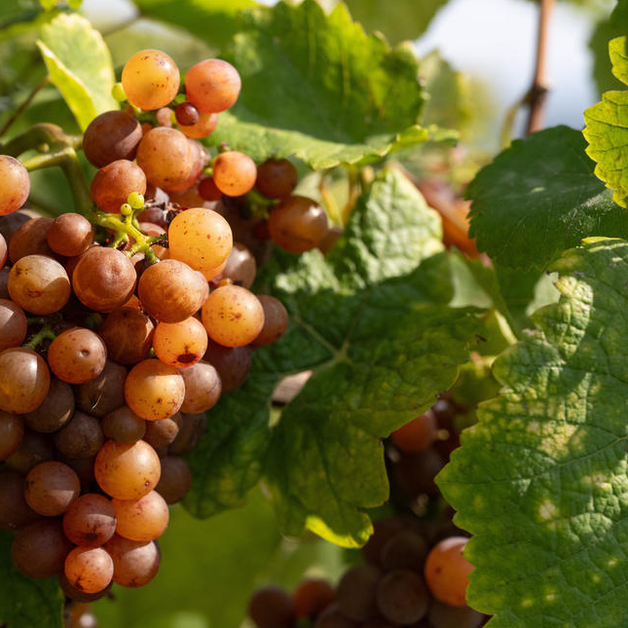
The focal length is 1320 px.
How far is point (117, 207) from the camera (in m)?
0.305
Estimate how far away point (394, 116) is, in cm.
36.7
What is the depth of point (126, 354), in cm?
29.6
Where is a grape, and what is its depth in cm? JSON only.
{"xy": [448, 571], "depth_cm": 35.3}
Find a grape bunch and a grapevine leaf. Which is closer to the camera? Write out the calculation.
Grape bunch: at (79, 331), depth ≈ 28.7 cm
Grapevine leaf: at (350, 367), depth ≈ 35.2 cm
Depths: 28.7 < 35.2
Answer: grape bunch
